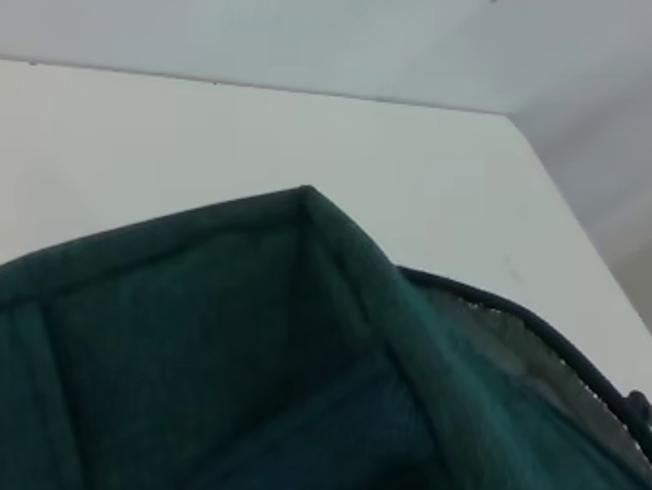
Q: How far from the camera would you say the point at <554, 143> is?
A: 105.4cm from the camera.
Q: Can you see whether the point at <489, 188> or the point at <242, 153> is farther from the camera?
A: My answer is the point at <489, 188>.
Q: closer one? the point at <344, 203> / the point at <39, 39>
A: The point at <39, 39> is nearer.
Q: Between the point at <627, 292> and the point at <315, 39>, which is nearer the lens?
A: Going with the point at <315, 39>.
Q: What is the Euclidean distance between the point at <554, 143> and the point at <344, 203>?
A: ~41.6cm
